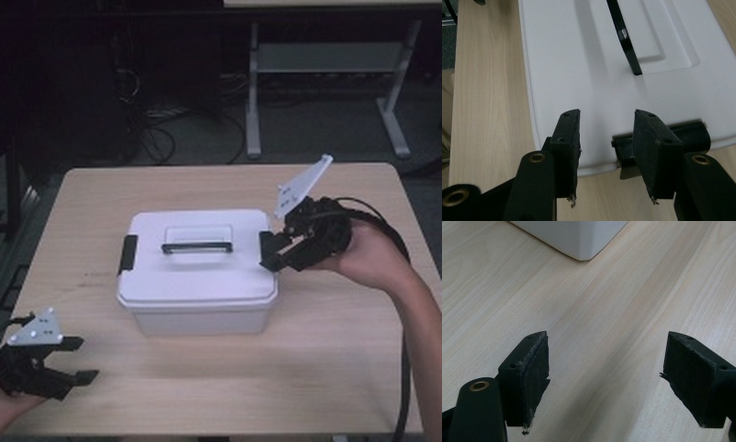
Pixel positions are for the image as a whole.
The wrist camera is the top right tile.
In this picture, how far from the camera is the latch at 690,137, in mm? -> It's 145 mm away.
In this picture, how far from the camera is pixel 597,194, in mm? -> It's 266 mm away.
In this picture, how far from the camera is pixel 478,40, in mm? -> It's 344 mm away.
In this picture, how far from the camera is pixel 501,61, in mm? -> It's 331 mm away.
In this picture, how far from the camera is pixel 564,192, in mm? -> It's 77 mm away.
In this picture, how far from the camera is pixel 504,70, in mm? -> It's 325 mm away.
